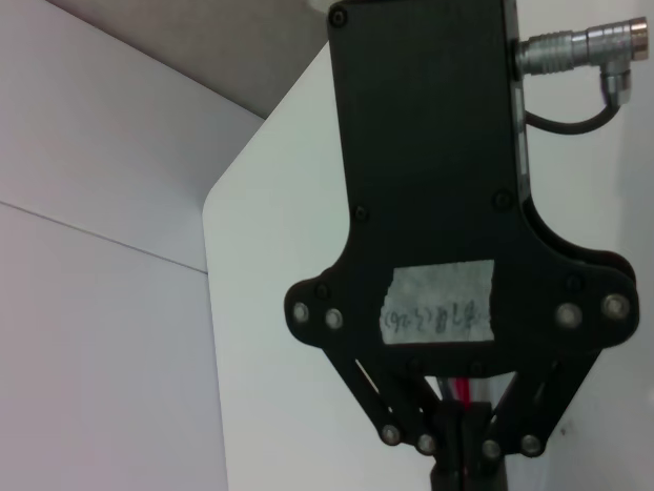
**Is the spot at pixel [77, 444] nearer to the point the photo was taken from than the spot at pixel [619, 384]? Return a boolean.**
false

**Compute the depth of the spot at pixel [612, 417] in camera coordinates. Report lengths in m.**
0.305 metres, roughly.

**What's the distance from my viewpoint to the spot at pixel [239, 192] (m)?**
About 0.683 metres.

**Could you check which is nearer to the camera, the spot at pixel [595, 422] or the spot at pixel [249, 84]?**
Should be the spot at pixel [595, 422].

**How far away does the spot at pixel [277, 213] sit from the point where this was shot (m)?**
The spot at pixel [277, 213] sits about 0.605 metres away.

